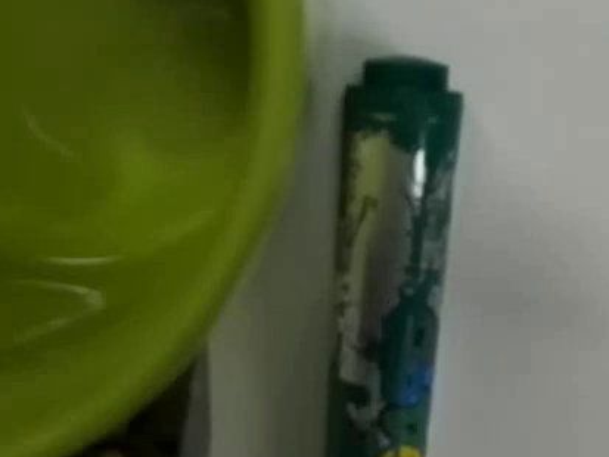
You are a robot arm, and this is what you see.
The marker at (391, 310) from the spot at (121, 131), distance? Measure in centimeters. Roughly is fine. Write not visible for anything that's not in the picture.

5 cm

